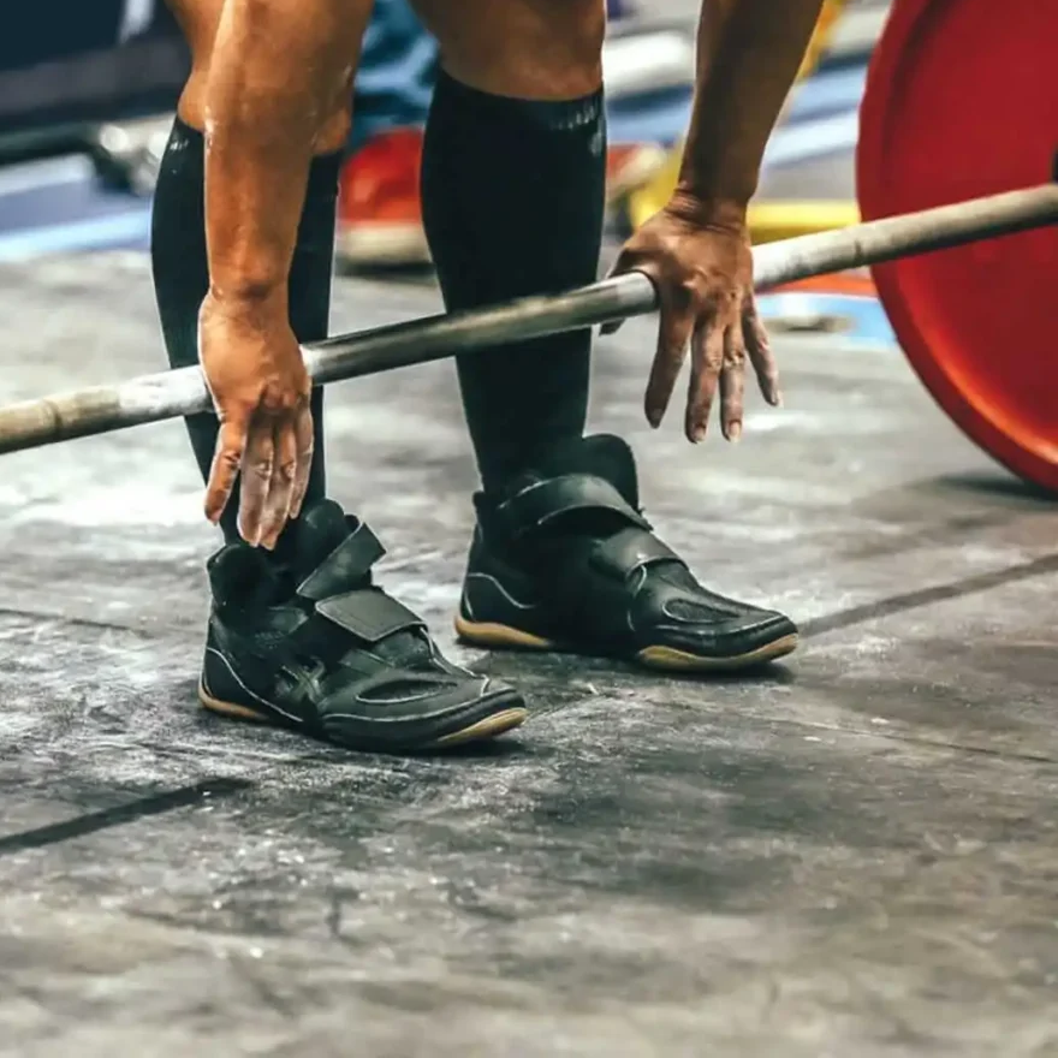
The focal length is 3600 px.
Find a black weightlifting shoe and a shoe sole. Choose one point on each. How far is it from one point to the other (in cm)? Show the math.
Black weightlifting shoe: at (599, 576), depth ~ 272.8 cm
Shoe sole: at (642, 655), depth ~ 270.6 cm
Gap in the image plane ~ 6.7 cm
Depth gap = 272.8 - 270.6 = 2.2 cm
Straight-line distance = sqrt(gap in the image plane**2 + depth gap**2) = sqrt(6.7**2 + 2.2**2) = 7.1 cm
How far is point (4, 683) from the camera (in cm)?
271.7
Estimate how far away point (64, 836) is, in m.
2.383
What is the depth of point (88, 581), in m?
3.018
